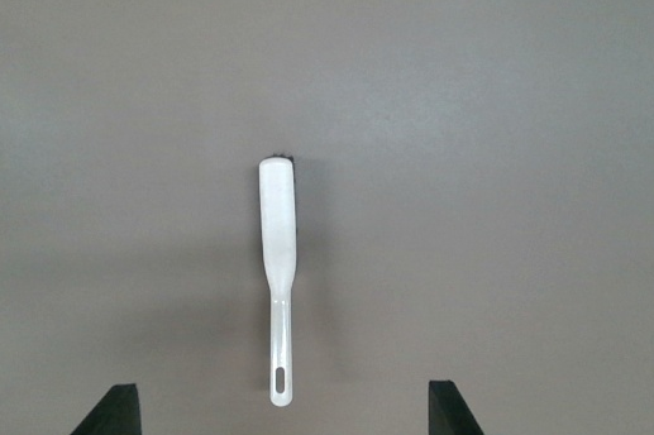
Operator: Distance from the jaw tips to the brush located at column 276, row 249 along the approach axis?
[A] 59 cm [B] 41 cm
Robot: B
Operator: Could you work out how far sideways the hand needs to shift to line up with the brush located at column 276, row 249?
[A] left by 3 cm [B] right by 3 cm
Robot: A
